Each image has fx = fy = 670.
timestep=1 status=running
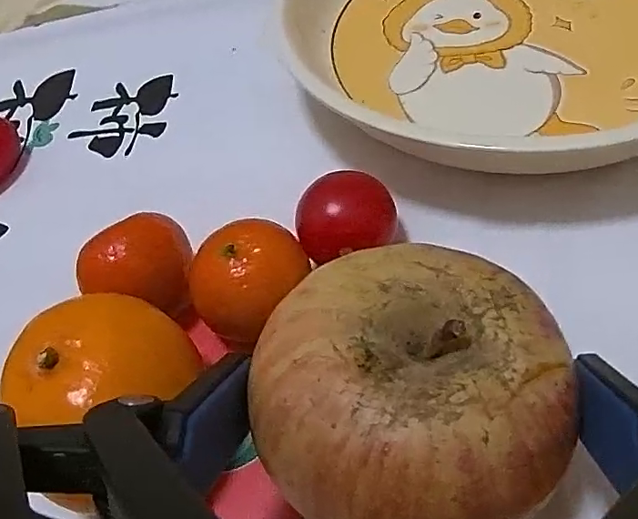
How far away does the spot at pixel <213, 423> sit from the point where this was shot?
11.7cm
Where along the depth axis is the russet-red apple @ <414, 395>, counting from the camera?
11.0cm
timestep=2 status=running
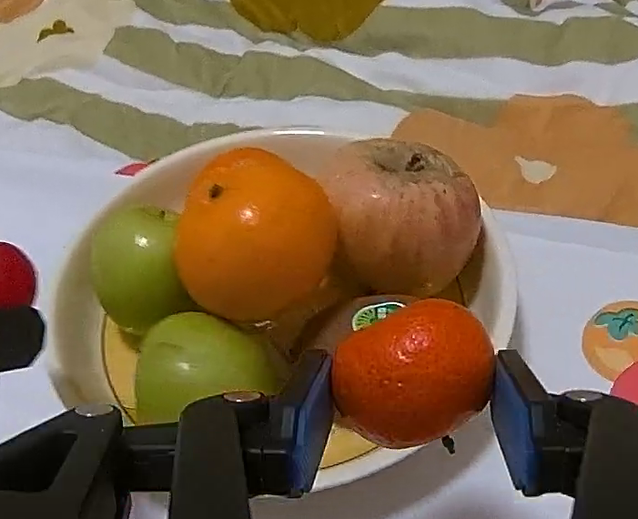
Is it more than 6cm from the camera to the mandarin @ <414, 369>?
Yes
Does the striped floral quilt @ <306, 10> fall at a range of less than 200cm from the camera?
Yes
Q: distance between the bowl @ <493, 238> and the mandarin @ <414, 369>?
16.6cm
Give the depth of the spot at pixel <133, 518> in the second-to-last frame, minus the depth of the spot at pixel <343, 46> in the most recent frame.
-74.2cm
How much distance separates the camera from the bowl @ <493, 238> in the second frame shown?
28.2cm
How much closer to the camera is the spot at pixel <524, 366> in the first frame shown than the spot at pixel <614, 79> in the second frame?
56.5cm
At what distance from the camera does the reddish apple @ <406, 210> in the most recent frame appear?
25.5cm
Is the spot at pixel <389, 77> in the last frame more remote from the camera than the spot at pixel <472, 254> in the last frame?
Yes
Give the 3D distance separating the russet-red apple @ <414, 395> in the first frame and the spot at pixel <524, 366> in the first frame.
2.1cm
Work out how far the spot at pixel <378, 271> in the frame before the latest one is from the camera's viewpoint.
13.0cm
